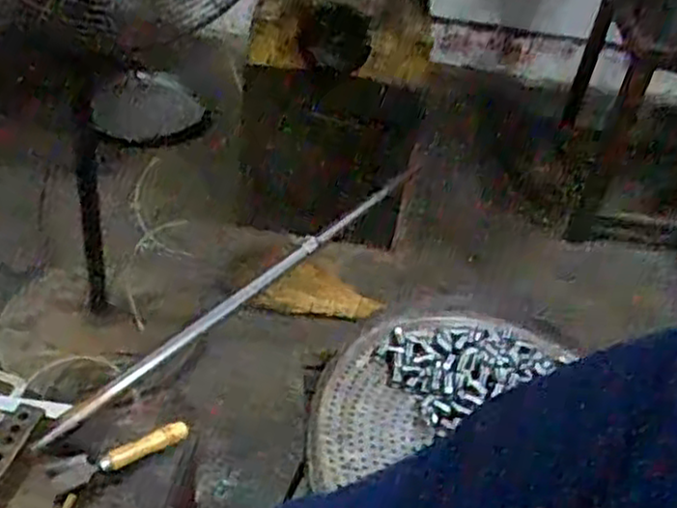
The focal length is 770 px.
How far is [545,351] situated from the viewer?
3.093 feet

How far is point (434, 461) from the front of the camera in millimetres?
267

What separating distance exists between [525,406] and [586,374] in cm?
2.3

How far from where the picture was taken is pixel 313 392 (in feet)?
2.874

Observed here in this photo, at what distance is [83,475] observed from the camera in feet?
2.227

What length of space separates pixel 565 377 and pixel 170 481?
0.540 m

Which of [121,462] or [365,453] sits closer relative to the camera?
[121,462]

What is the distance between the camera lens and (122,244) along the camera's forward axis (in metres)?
1.777

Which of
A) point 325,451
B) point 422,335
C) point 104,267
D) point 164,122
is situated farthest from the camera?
point 104,267

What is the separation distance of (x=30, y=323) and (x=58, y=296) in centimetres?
10.7

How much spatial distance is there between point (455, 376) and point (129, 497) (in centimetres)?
39.2

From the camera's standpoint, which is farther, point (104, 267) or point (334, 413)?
point (104, 267)

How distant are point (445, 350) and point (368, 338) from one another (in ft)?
0.309

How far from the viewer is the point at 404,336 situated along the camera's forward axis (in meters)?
0.932

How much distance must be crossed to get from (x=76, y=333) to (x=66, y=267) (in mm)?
211

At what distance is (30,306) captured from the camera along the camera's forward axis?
1.840 meters

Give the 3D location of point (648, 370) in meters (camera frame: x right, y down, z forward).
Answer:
(0.101, 0.038, 0.252)

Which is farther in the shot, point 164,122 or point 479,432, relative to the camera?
point 164,122

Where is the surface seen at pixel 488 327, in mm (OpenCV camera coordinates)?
(186, 92, 959)

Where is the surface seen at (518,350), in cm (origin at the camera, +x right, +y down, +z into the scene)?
(21.8, 11.7, 93.6)

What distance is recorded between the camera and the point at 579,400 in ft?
0.845

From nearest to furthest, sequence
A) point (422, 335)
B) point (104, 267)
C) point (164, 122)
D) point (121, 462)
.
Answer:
point (121, 462), point (422, 335), point (164, 122), point (104, 267)

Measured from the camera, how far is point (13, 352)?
1751 mm
